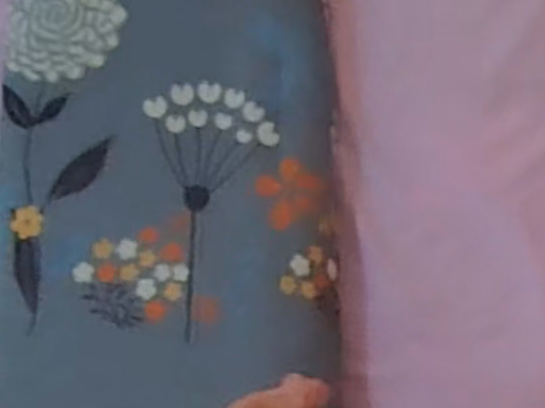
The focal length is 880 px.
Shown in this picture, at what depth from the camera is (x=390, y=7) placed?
0.884 metres

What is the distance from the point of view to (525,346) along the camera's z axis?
2.592 feet

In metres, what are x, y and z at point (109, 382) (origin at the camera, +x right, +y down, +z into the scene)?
(-0.136, 0.149, 0.734)

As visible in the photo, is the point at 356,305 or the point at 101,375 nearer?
the point at 101,375

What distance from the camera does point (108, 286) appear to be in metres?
0.762

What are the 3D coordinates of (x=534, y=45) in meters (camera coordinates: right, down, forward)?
(0.244, -0.151, 0.870)

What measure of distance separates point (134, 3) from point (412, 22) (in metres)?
0.271

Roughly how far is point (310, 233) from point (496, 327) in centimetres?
17.6

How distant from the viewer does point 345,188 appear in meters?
0.834

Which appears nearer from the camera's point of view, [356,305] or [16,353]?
[16,353]

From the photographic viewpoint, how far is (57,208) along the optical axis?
0.779m

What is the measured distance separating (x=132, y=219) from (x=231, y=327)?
0.418ft

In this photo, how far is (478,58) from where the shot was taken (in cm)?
86.7

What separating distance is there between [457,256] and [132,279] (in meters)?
0.284

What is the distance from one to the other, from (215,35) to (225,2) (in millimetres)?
35

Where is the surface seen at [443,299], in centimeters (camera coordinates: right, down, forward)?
(14.6, 8.2, 80.0)

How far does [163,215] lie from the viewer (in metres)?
0.776

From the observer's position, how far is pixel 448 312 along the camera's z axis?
0.798 meters

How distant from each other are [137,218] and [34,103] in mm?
152

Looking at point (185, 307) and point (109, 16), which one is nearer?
point (185, 307)

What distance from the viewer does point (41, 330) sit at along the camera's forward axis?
74.7cm
